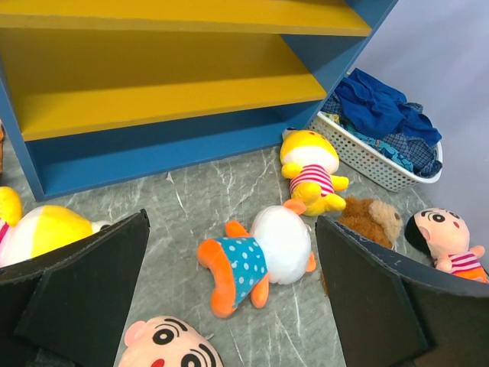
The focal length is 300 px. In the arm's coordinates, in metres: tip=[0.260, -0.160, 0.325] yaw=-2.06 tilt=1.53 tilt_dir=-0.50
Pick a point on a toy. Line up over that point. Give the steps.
Toy: pixel (245, 261)
Where the gripper would land: (164, 324)
Error right in the image ≈ 0.090 m
Error up in the image ≈ 0.084 m
Image right, in the arm's axes = (cos(yaw), sin(yaw)) = (cos(-2.06), sin(-2.06)) = (-0.470, -0.883)
Image up, in the arm's axes = (-sin(yaw), cos(yaw)) = (0.883, -0.470)
Move = error right * image right + error up * image up = 0.090 * (-0.470, -0.883) + 0.084 * (0.883, -0.470) = (0.032, -0.119) m
Goal = tip + move = (0.260, -0.160) + (0.032, -0.119) = (0.292, -0.279) m
Distance to move = sqrt(0.032^2 + (-0.119)^2) = 0.123 m
Lined up before the move (within 0.02 m)? 0.123 >= 0.02, so no
